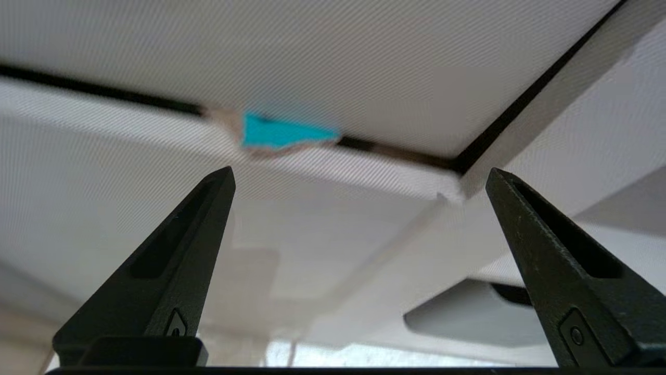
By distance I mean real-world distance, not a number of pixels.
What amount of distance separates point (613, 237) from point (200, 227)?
405mm

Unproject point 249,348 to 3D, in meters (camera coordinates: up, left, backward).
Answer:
(-0.279, 0.146, -0.604)

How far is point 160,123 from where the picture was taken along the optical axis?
0.466ft

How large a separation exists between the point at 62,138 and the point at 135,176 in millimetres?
32

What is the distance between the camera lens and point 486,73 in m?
0.11

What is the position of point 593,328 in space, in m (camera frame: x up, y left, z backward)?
(-0.030, -0.056, -0.072)

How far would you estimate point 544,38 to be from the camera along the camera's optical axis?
0.10 meters

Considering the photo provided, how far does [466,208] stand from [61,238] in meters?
0.26

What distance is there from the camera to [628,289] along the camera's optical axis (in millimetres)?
73

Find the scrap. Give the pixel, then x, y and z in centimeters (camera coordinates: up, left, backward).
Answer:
(280, 132), at (2.4, 2.1, -14.3)

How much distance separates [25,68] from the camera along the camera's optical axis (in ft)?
0.43

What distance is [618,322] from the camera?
0.216ft

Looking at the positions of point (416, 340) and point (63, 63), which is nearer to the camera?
point (63, 63)

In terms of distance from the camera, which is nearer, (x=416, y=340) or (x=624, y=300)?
(x=624, y=300)

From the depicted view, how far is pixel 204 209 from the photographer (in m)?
0.10

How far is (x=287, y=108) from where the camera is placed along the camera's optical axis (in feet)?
0.45

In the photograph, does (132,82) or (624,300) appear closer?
(624,300)

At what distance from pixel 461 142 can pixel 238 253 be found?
168mm
